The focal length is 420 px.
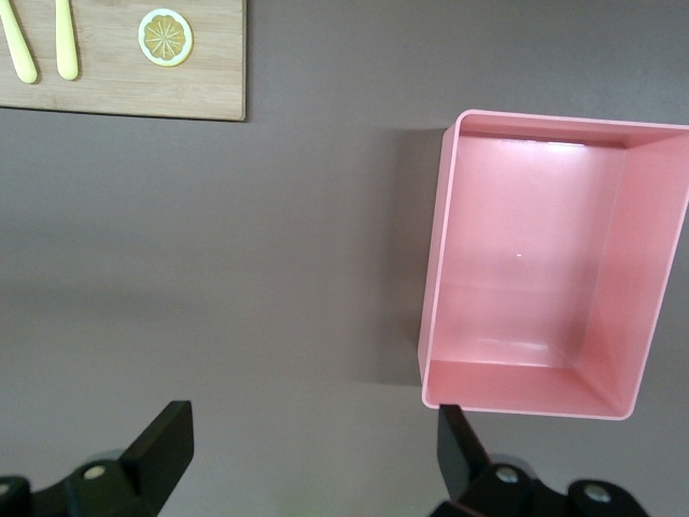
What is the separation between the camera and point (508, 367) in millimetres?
556

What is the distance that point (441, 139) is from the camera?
0.50 meters

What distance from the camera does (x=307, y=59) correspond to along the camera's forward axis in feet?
1.58

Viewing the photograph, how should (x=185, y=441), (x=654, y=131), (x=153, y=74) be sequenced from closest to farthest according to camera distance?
(x=185, y=441) < (x=654, y=131) < (x=153, y=74)

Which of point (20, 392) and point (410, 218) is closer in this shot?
point (410, 218)

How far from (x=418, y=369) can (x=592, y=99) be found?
0.40 m

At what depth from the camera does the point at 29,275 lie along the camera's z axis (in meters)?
0.55

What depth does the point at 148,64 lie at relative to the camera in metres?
0.48

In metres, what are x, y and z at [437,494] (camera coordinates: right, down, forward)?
(0.135, 0.351, 0.619)

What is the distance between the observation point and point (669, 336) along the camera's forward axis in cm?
55.3

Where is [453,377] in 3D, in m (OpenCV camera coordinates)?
(0.134, 0.147, 0.521)

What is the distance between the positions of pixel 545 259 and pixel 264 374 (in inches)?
15.89

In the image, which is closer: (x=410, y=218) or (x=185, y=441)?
(x=185, y=441)

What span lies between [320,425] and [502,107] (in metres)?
0.48

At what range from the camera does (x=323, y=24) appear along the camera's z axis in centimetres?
47.2

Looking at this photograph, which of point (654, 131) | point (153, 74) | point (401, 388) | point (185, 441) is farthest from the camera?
point (401, 388)

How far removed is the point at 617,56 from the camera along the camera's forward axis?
0.47 meters

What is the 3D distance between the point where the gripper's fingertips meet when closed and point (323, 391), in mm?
436

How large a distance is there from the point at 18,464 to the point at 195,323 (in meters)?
0.36

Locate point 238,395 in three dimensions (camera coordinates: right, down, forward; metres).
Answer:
(-0.153, 0.191, 0.585)

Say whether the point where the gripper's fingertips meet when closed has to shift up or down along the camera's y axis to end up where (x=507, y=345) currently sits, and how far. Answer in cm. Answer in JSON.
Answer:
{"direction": "down", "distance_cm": 5.5}

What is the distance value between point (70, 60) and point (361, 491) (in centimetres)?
68.3

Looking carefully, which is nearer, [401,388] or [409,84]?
[409,84]

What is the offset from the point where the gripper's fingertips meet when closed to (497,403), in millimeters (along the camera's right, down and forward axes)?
(183, 104, 309)

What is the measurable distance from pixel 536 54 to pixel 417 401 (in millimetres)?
463

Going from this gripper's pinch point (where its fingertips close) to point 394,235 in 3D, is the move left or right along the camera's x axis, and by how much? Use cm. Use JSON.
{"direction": "right", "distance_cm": 7.1}

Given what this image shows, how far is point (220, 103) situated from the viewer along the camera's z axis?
19.10 inches
